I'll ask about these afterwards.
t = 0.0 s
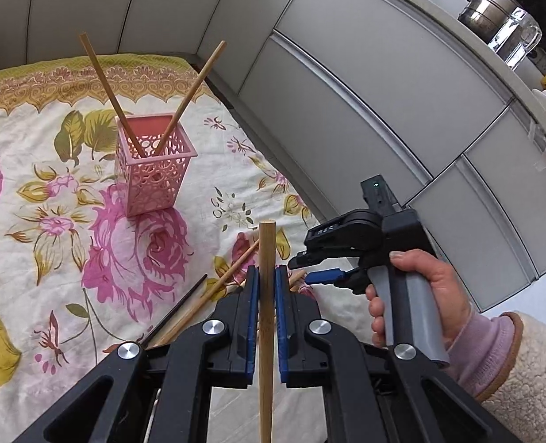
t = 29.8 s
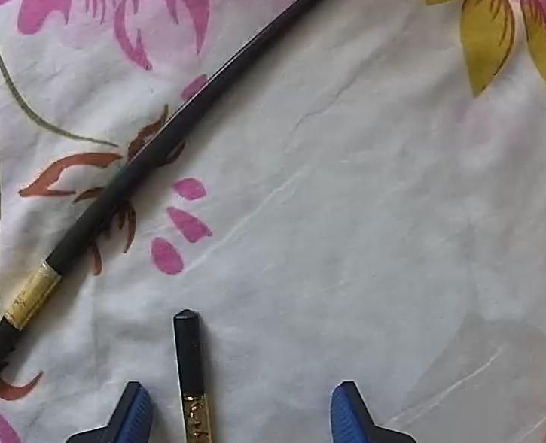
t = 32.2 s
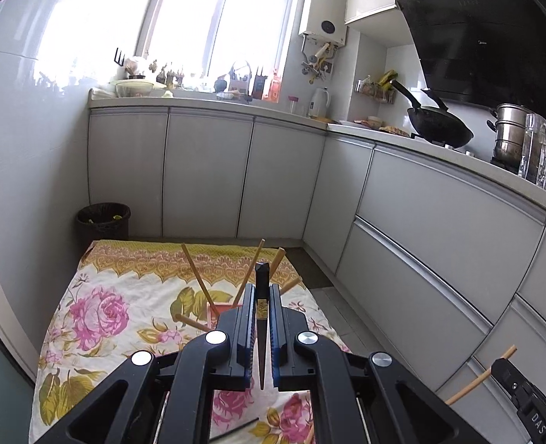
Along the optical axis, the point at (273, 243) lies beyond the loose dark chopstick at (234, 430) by 116.3 cm.
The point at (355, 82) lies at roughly 136.4 cm from the camera.
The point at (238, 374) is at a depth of 6.4 cm.
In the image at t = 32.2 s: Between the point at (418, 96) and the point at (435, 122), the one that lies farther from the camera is the point at (418, 96).
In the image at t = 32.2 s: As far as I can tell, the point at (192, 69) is 136.7 cm from the camera.
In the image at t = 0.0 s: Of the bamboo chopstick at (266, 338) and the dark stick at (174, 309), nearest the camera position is the bamboo chopstick.
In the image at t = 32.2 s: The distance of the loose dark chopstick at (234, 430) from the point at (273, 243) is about 117.8 cm.
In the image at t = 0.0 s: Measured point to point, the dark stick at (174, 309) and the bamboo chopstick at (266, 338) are 17.9 cm apart.
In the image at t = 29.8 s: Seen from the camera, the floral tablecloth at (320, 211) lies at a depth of 12.5 cm.
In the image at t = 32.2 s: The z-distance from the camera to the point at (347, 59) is 138.6 cm.
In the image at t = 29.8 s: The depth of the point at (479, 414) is 12.3 cm.
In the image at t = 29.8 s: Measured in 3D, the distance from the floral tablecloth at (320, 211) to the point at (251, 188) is 1.9 cm.
